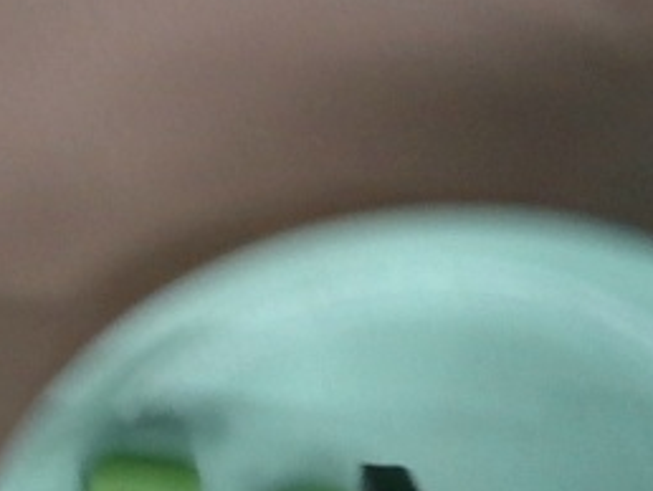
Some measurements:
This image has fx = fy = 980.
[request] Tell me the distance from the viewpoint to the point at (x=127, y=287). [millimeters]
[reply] 204mm
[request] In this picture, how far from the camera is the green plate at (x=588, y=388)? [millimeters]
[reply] 214mm
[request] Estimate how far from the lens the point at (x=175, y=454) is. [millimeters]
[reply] 208mm
